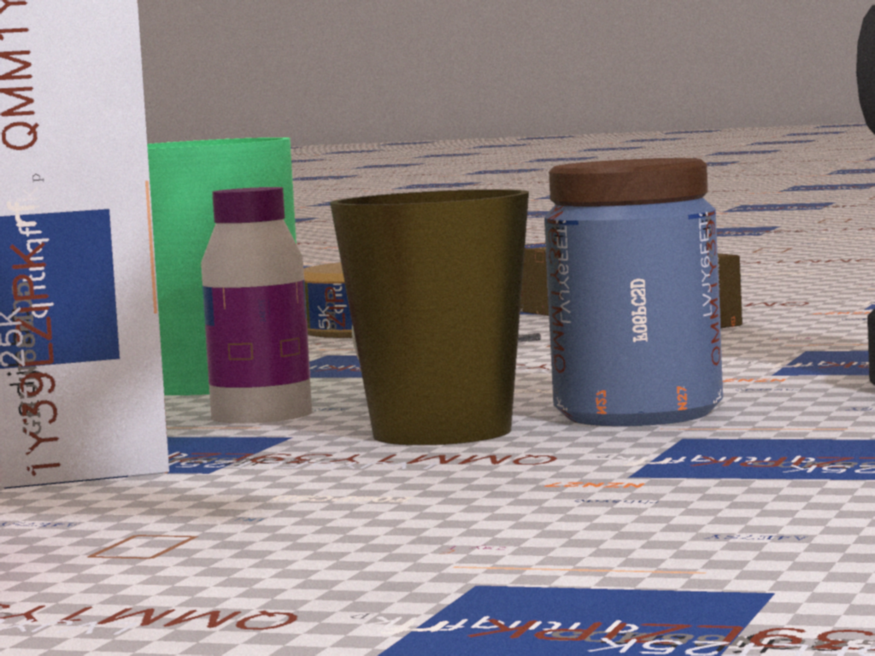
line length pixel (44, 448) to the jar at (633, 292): 9.2 inches.
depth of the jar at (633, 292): 36.4 inches.
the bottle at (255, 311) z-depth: 39.1 inches.
